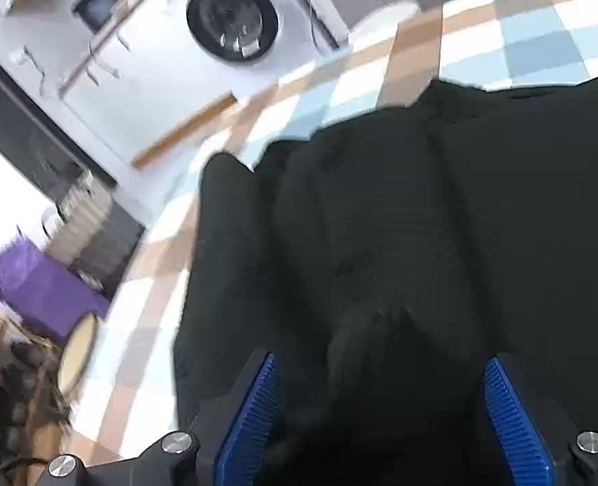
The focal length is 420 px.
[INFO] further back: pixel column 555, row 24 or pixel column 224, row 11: Pixel column 224, row 11
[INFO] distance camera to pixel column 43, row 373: 122.5 cm
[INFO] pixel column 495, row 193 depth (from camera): 19.9 cm
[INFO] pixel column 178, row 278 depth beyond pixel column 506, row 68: 9.8 cm
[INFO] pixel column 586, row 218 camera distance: 15.4 cm
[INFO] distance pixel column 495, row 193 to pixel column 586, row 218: 5.4 cm
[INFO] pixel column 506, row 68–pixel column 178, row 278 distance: 33.2 cm
